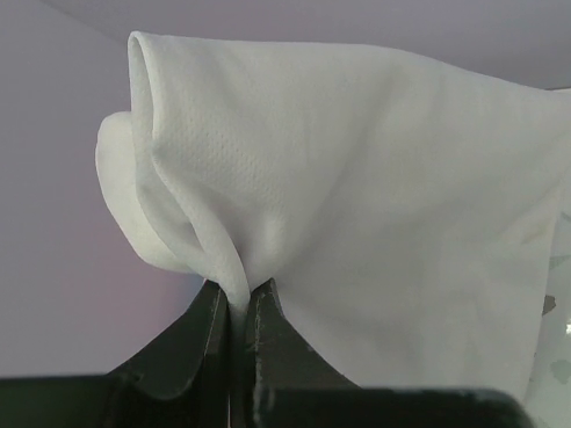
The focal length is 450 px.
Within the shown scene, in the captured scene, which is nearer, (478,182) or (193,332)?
(193,332)

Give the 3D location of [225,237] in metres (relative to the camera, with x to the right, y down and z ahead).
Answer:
(-0.016, 0.006, 0.122)

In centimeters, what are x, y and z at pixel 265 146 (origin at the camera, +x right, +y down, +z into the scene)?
(-0.6, -1.9, 12.7)

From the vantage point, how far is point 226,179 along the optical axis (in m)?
0.122

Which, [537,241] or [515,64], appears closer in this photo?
[537,241]

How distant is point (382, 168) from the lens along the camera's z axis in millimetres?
159

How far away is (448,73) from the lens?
164mm

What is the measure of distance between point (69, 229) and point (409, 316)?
11.63 inches

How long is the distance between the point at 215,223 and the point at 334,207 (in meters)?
0.048

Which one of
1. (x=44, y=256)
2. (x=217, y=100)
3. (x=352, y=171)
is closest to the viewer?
(x=217, y=100)

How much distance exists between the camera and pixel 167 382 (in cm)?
6.6

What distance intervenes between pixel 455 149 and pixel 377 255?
0.162 feet

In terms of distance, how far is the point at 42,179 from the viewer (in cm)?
35.0

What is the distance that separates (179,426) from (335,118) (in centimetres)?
11.4

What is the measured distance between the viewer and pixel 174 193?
0.390 feet

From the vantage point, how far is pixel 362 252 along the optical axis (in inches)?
6.55

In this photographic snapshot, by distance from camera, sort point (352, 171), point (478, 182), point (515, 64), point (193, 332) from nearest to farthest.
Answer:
point (193, 332)
point (352, 171)
point (478, 182)
point (515, 64)

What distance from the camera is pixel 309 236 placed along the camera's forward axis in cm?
14.7

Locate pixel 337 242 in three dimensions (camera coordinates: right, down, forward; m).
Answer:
(0.018, 0.010, 0.159)

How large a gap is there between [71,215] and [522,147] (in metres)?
0.333

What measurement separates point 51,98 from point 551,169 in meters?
0.347

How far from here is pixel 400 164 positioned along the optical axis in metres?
0.162

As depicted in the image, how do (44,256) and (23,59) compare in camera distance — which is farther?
(44,256)
